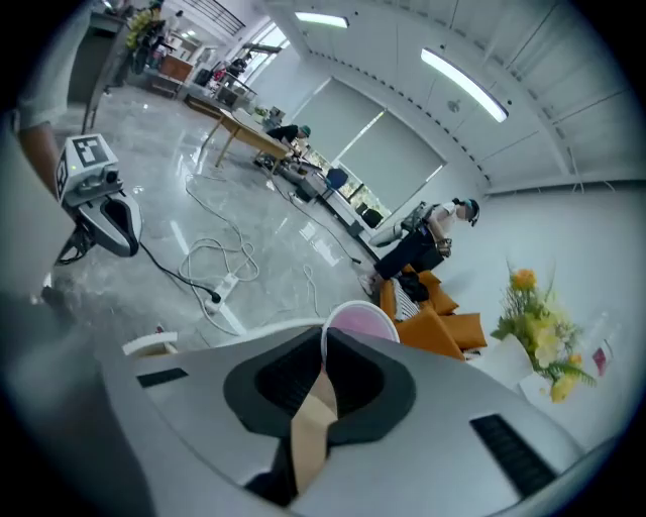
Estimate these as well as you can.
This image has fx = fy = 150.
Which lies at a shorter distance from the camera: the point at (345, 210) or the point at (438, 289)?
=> The point at (438, 289).
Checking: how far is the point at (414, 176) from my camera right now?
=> 9.1 ft.
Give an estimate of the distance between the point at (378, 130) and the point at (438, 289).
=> 11.1 ft.
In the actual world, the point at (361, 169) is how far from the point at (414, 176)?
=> 3.7 ft.
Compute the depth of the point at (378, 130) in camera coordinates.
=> 9.1 ft.
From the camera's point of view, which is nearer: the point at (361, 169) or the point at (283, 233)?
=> The point at (283, 233).
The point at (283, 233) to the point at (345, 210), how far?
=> 7.5 ft.
